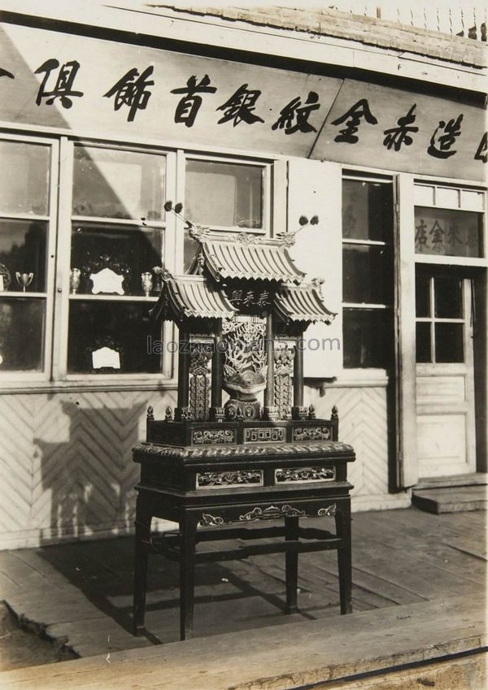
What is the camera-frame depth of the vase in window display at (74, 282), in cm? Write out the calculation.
Edges: (76, 268), (73, 294)
Real span across the line of sight ≈ 23.2 cm
Apparent span = √((76 − 73)² + (294 − 268)²) = 26 px
Focal length ≈ 710 px
Distance = focal length × real span ÷ apparent span = 710 × 23.2 ÷ 26 = 633.5 cm
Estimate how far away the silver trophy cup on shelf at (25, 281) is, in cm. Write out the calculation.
Edges: (24, 272), (24, 292)
Real span across the line of sight ≈ 17.0 cm
Apparent span = 292 − 272 = 20 px
Distance = focal length × real span ÷ apparent span = 710 × 17.0 ÷ 20 = 603.5 cm
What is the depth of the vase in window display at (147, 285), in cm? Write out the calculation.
Edges: (146, 271), (148, 297)
Real span across the line of sight ≈ 23.2 cm
Apparent span = √((148 − 146)² + (297 − 271)²) = 26 px
Distance = focal length × real span ÷ apparent span = 710 × 23.2 ÷ 26 = 633.5 cm
